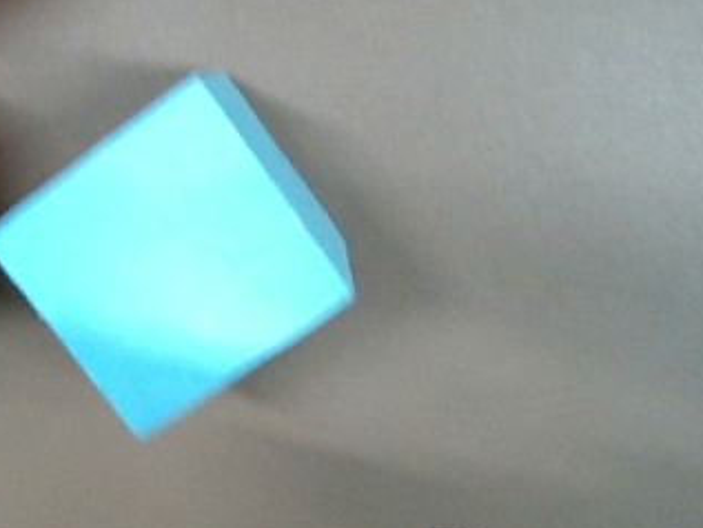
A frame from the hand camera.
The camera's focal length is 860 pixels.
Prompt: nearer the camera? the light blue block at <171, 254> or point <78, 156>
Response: light blue block at <171, 254>

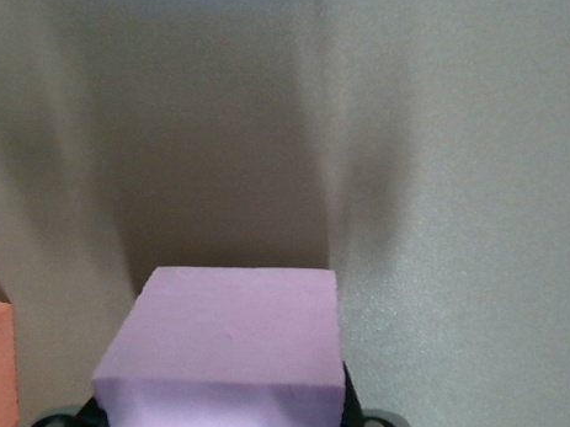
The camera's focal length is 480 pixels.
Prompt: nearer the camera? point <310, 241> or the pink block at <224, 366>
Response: pink block at <224, 366>

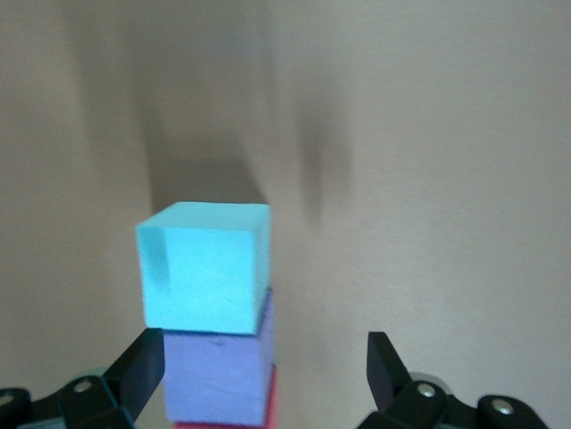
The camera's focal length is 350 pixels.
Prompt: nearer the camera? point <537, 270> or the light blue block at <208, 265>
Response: light blue block at <208, 265>

